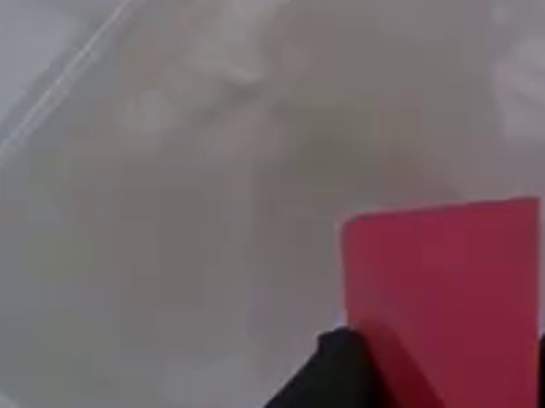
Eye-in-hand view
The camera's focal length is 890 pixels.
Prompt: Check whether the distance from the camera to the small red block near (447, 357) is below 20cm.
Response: Yes.

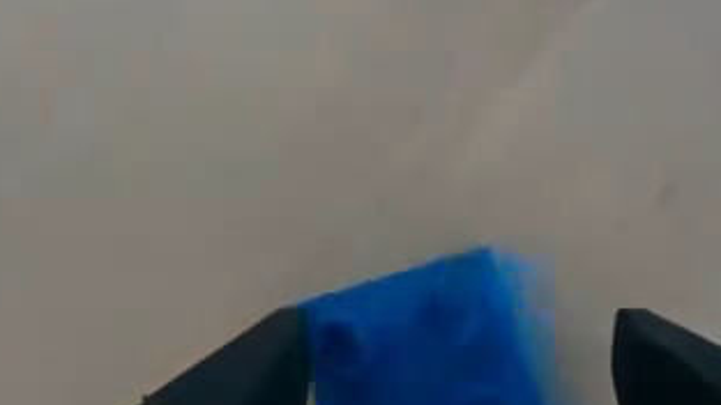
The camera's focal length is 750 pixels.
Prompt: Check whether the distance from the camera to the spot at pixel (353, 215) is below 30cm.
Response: Yes.

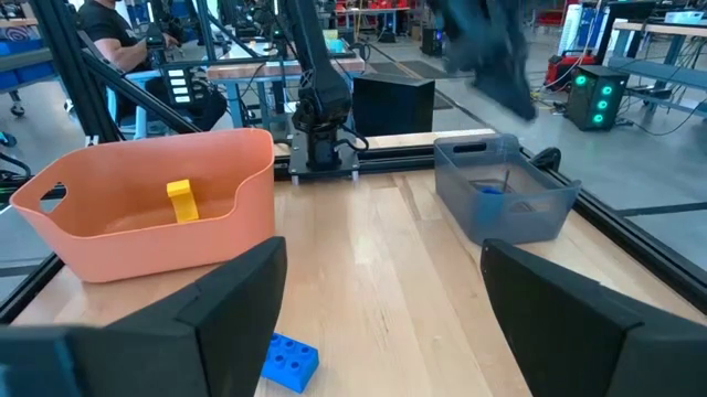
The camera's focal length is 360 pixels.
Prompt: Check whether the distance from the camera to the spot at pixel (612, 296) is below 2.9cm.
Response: No.

